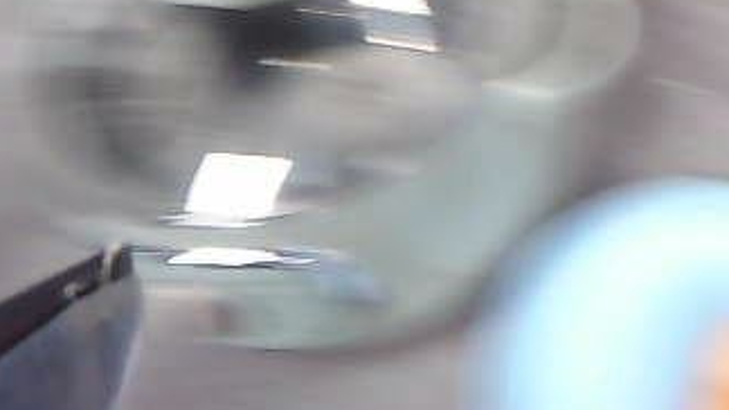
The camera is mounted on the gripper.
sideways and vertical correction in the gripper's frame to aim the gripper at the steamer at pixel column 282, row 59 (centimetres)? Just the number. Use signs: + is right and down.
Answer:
(-11.7, 11.8)
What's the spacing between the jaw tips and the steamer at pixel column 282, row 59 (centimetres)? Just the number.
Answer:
43.3
